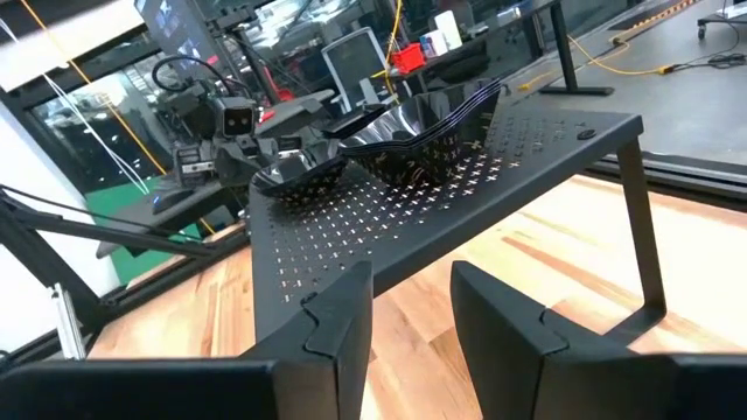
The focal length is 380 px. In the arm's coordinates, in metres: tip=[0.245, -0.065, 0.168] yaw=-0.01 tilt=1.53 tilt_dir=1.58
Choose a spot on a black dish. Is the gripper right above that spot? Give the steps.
Black dish: pixel (299, 179)
Spot straight below the gripper: below the image
Error right in the image ≈ -0.080 m
Error up in the image ≈ 0.184 m
Image right, in the arm's axes = (cos(yaw), sin(yaw)) = (cos(-0.01), sin(-0.01)) = (1.000, -0.010)
Image up, in the arm's axes = (-sin(yaw), cos(yaw)) = (0.010, 1.000)
Move = error right · image right + error up · image up = -0.080 · (1.000, -0.010) + 0.184 · (0.010, 1.000) = (-0.078, 0.185) m
Goal = tip + move = (0.245, -0.065) + (-0.078, 0.185) = (0.167, 0.120) m
Length of the move = √((-0.078)² + 0.185²) = 0.201 m
Lined up (within 0.02 m)? 0.201 ≥ 0.02, so no
